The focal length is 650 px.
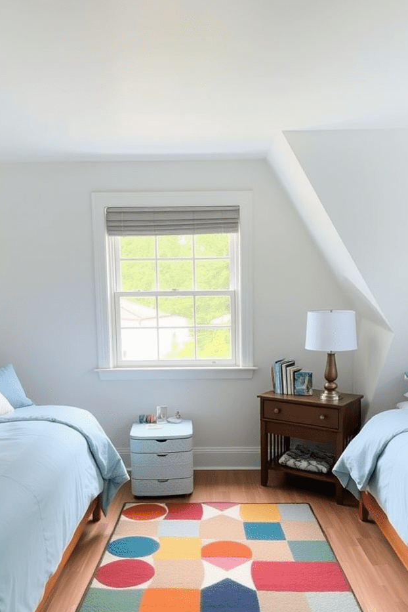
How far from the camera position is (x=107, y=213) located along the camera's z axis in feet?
15.8

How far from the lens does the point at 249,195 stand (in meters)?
4.80

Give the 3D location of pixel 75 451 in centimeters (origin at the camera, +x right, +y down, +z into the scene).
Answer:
(-67, 76, 335)

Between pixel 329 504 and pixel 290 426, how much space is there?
1.87ft

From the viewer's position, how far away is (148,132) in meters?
3.96

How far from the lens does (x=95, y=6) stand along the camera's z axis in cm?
220

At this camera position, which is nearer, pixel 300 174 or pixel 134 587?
pixel 134 587

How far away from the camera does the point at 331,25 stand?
2.39 m

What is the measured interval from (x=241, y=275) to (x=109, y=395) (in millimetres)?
1332

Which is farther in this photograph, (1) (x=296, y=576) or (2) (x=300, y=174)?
(2) (x=300, y=174)

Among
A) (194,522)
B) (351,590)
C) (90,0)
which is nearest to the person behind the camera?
(90,0)

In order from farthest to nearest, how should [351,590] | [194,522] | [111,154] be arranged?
1. [111,154]
2. [194,522]
3. [351,590]

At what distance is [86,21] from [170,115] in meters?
1.28

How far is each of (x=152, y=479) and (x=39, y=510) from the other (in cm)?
177

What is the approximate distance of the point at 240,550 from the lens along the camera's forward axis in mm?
3398

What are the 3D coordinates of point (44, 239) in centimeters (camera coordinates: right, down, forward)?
(-117, -48, 482)

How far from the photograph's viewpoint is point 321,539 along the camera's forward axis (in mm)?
3533

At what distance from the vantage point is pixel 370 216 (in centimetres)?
390

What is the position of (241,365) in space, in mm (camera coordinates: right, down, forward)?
(280, 448, 4869)

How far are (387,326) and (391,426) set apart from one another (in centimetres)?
89

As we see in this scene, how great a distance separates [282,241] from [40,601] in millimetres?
3091

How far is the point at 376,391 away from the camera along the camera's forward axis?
4358mm

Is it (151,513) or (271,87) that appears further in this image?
(151,513)
